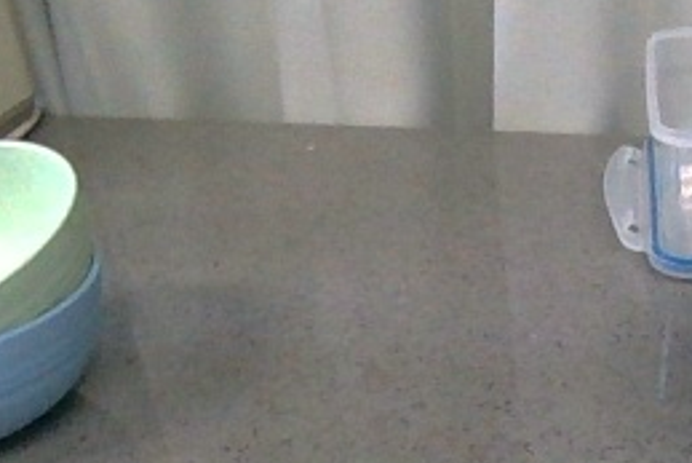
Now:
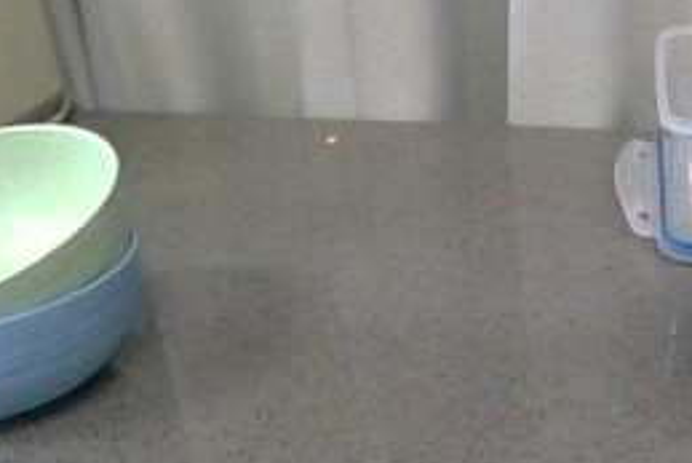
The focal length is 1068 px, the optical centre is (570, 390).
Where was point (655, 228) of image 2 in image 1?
[646, 242]
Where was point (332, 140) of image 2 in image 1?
[311, 148]
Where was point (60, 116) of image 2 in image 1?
[27, 125]
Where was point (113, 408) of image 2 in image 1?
[74, 441]
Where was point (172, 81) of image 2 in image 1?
[146, 85]
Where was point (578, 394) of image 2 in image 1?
[565, 424]
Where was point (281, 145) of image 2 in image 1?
[259, 153]
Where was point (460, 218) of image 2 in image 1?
[443, 230]
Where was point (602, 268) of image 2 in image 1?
[590, 285]
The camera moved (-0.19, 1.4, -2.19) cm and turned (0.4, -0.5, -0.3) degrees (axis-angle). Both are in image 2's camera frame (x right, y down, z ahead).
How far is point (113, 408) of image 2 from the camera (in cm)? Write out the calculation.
Match in image 1: (74, 441)
Lens distortion: small
Without the rotation = (74, 441) rotated by (-0.4, 0.5, 0.3) degrees = (85, 446)
Shift in y = 446 − 408 = 38 px
Pixels from centre = 446 − 390 = 56 px
Depth = (focal length × move down − pixels from centre × move ahead) ÷ shift = (1068 × 1.4 − 56 × (-2.19)) ÷ 38 = (1495.2 − (-122.64)) ÷ 38 = 1617.84 ÷ 38 = 42.6 cm
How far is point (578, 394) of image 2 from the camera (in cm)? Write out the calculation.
Match in image 1: (565, 424)
Lens distortion: small
Without the rotation = (565, 424) rotated by (-0.4, 0.5, 0.3) degrees = (574, 431)
Shift in y = 431 − 394 = 37 px
Pixels from centre = 431 − 390 = 41 px
Depth = (focal length × move down − pixels from centre × move ahead) ÷ shift = (1068 × 1.4 − 41 × (-2.19)) ÷ 37 = (1495.2 − (-89.79)) ÷ 37 = 1584.99 ÷ 37 = 42.8 cm
